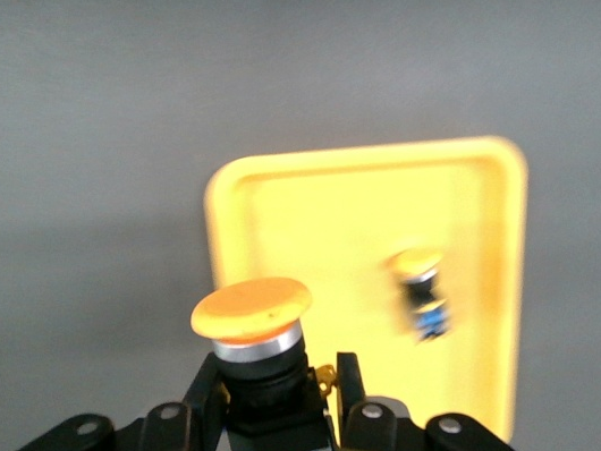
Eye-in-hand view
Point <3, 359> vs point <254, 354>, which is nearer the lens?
Point <254, 354>.
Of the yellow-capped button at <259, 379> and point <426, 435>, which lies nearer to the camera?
Point <426, 435>.
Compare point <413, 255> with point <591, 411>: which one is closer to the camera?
Point <413, 255>.
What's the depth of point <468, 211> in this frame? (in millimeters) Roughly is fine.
401 mm.
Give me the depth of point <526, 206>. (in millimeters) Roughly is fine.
404 mm.
